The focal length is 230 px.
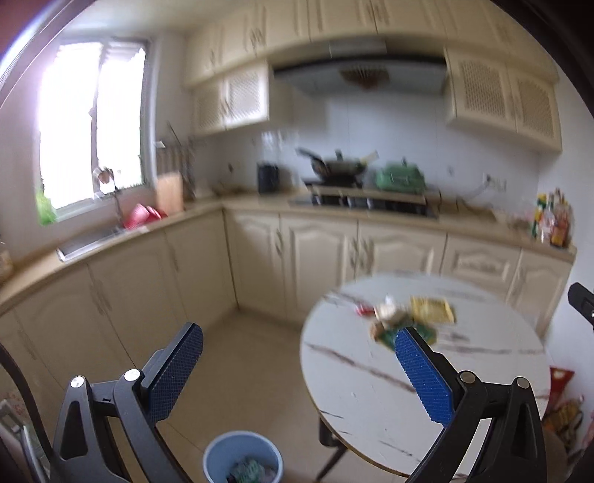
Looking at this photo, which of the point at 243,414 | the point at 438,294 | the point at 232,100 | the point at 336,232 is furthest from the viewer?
the point at 232,100

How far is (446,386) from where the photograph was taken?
0.063 meters

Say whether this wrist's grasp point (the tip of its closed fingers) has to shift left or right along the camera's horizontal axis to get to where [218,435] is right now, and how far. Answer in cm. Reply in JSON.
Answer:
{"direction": "left", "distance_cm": 32.6}

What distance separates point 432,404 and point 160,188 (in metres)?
1.646

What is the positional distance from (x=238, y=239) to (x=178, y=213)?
0.408 meters

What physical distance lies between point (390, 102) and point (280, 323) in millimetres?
1714

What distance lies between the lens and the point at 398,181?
3.365 feet

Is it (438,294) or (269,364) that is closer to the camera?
(438,294)

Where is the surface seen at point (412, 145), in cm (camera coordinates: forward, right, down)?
(130.0, 78.5, -78.0)

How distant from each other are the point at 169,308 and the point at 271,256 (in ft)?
2.163

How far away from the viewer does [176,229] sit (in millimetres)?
1144

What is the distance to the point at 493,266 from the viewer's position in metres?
0.814

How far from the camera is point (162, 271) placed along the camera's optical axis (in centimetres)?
109.8

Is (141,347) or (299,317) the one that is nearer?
(141,347)

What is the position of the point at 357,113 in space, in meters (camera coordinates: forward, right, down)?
(1.379, 0.438, -1.043)

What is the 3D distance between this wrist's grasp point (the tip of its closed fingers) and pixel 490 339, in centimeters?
34.6

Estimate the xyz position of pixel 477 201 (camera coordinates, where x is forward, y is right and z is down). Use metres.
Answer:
(1.196, 1.223, -0.411)

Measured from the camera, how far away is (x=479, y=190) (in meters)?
1.171

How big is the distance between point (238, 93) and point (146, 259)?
4.337 feet

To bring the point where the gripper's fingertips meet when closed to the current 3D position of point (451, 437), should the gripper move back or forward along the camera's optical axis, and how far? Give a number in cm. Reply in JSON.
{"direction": "back", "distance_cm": 8.9}

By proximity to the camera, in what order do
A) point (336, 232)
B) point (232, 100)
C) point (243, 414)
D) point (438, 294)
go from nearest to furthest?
point (438, 294), point (243, 414), point (336, 232), point (232, 100)

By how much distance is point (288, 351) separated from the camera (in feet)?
4.445

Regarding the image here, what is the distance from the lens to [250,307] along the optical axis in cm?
162.4

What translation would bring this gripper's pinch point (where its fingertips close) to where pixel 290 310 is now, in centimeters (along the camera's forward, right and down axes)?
(134.0, -2.5, 26.2)

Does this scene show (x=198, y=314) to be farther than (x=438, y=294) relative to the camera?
Yes

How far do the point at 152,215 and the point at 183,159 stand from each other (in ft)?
2.479

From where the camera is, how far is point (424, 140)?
1247 mm
